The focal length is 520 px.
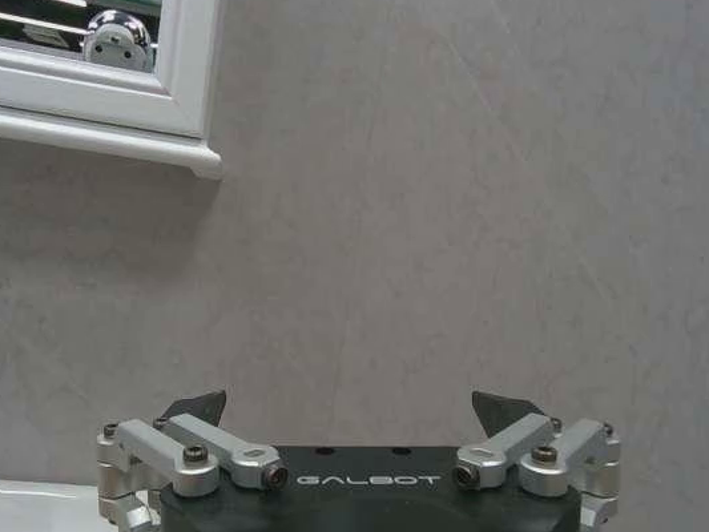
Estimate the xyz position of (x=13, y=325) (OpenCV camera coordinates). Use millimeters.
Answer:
(-364, 63, 526)

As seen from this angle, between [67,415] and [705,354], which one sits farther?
[705,354]

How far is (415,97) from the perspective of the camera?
23.80 inches

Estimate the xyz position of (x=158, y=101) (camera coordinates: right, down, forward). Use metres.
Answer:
(-0.170, -0.143, 0.443)

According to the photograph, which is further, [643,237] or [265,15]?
[643,237]

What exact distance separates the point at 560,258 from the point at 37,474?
66.0 centimetres

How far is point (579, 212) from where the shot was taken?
0.656 meters

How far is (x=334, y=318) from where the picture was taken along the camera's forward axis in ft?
1.978

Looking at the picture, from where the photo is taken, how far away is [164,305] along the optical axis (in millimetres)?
559

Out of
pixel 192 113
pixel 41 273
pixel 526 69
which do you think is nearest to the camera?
pixel 192 113

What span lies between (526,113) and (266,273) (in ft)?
1.190

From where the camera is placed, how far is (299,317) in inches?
23.39

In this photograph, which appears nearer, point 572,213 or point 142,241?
point 142,241

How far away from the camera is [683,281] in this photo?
694 mm

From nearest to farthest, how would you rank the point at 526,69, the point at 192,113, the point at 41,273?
the point at 192,113 → the point at 41,273 → the point at 526,69

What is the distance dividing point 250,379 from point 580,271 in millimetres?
428

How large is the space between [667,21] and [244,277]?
60.6cm

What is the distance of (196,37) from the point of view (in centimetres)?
44.7

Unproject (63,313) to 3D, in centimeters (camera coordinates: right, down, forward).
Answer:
(-31.5, 5.1, 53.6)

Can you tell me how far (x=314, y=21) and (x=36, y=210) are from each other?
0.363 m

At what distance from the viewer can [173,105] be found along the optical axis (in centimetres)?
44.6

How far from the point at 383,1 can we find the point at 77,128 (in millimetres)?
361

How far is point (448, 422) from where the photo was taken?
0.639 meters
